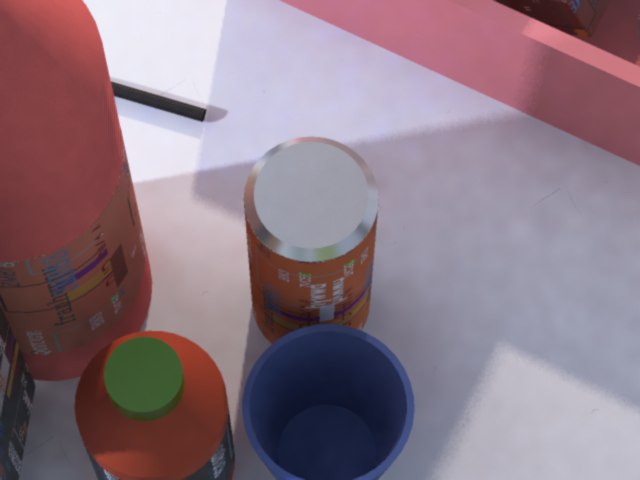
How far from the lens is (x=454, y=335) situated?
3.041ft

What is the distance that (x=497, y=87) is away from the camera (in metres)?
0.95

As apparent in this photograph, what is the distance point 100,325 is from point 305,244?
120mm

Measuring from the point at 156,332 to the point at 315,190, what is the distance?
0.290 feet

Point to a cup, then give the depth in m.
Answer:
[328,405], 0.911 m

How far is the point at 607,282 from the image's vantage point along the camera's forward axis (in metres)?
0.94

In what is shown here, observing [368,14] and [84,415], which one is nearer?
[84,415]

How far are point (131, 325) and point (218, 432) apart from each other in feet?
0.36

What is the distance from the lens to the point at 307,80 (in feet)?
3.19

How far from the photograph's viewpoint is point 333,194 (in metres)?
0.81

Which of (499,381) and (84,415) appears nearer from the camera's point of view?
(84,415)

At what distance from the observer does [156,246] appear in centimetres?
94.1

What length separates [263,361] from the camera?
842mm

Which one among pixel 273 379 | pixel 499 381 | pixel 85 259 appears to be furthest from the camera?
pixel 499 381

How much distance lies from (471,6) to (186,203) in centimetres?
16.1

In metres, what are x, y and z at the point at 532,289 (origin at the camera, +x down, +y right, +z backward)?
(0.022, 0.096, -0.935)

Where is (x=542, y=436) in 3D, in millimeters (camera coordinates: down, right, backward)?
(87, 98, -911)

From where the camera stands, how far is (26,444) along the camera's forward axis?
90.8cm
